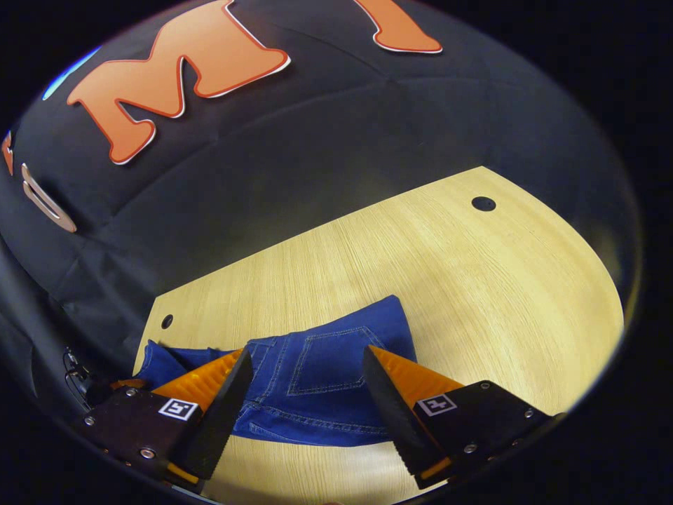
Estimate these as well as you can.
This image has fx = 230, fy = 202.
In the real scene, the point at (x=195, y=130) and the point at (x=214, y=369) are separated by 38.8 centimeters, point to point.
Between the point at (x=345, y=200) and the point at (x=350, y=141), the one that comes first in depth is the point at (x=350, y=141).
Of the point at (x=214, y=369) and the point at (x=195, y=130), the lower depth value goes to the point at (x=214, y=369).
The point at (x=292, y=116) is farther from the camera than the point at (x=290, y=367) by 4.4 centimeters.
distance from the point at (x=419, y=380) to the point at (x=345, y=200) is roughly 44.0 centimeters
